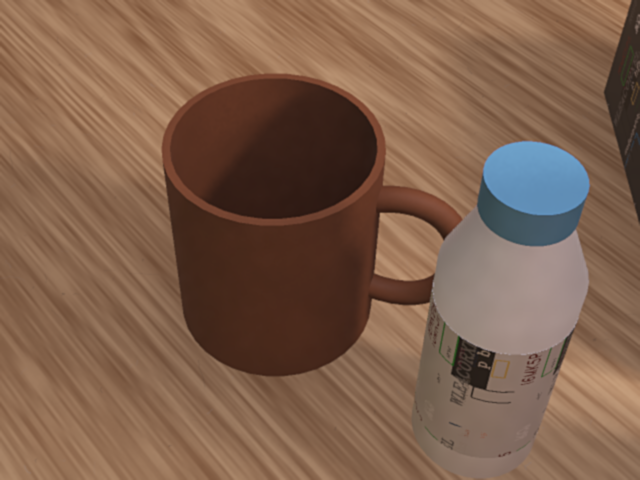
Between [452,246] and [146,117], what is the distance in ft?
0.78

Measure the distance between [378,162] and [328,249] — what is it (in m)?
0.04

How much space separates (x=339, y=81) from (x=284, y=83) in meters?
0.14

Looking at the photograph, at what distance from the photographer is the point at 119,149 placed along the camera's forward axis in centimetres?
47.6

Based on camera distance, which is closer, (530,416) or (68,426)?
(530,416)

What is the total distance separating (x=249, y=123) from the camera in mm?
391

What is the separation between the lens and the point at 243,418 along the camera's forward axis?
1.236 ft

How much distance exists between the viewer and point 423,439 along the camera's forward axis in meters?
0.36

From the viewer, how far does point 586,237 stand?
0.44m

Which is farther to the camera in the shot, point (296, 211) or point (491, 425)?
point (296, 211)

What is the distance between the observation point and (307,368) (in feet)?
1.28

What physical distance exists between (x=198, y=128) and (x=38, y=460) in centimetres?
13.7

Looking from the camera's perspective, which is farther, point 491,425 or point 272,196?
point 272,196

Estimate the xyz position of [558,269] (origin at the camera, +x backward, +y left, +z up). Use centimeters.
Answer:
(-28.8, -7.0, -0.9)

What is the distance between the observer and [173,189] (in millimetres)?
339

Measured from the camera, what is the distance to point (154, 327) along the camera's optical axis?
405 millimetres

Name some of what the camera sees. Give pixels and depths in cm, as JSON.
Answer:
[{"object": "mug", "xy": [286, 266], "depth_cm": 34.1}]

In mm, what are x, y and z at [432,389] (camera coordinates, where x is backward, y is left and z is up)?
(-340, -39, -52)
